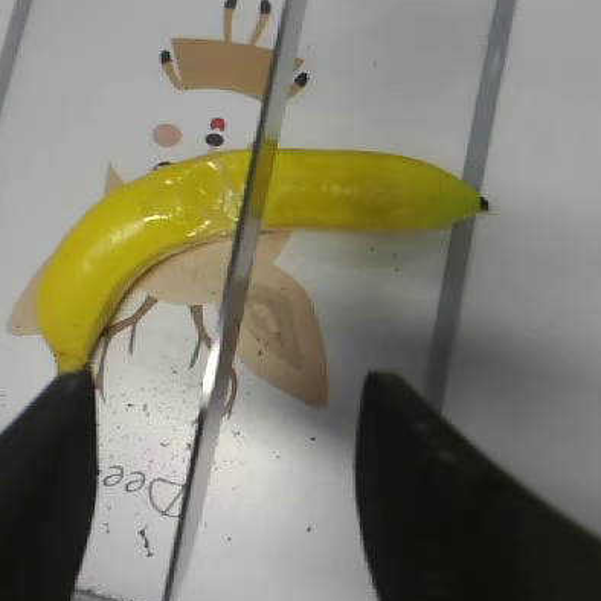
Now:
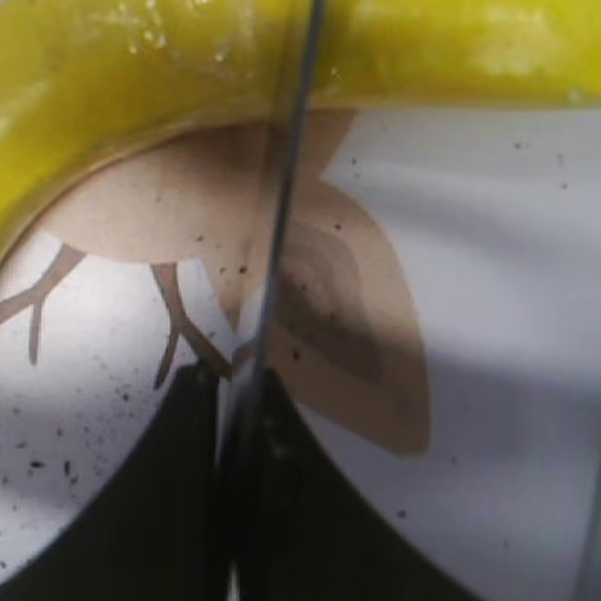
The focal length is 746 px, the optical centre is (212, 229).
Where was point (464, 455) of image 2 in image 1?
[348, 408]
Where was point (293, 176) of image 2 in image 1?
[257, 263]
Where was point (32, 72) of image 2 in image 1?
[136, 217]
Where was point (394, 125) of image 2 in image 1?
[309, 239]
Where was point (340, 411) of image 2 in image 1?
[283, 383]
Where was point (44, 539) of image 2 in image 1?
[133, 444]
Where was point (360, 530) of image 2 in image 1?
on the gripper
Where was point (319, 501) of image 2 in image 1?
on the gripper
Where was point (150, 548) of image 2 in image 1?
on the gripper
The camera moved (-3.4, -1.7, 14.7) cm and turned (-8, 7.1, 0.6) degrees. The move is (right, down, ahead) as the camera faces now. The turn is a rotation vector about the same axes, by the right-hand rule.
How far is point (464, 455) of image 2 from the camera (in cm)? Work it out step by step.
In image 1: (348, 408)
Lens distortion: small
With the camera's turn undone = (348, 408) rotated by (8, -7.1, -0.6) degrees = (253, 298)
Shift in x = 253 − 464 = -211 px
Pixels from centre = 253 − 212 = 41 px
Depth = (focal length × move right − pixels from centre × move ahead) ÷ shift = (746 × (-3.4) − 41 × 14.7) ÷ (-211) = (-2536.4 − 602.7) ÷ (-211) = -3139.1 ÷ (-211) = 14.9 cm
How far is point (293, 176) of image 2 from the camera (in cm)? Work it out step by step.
In image 1: (257, 263)
Lens distortion: small
With the camera's turn undone = (257, 263) rotated by (8, -7.1, -0.6) degrees = (164, 158)
Shift in x = 164 − 293 = -129 px
Pixels from centre = 164 − 212 = -48 px
Depth = (focal length × move right − pixels from centre × move ahead) ÷ shift = (746 × (-3.4) − (-48) × 14.7) ÷ (-129) = (-2536.4 − (-705.6)) ÷ (-129) = -1830.8 ÷ (-129) = 14.2 cm
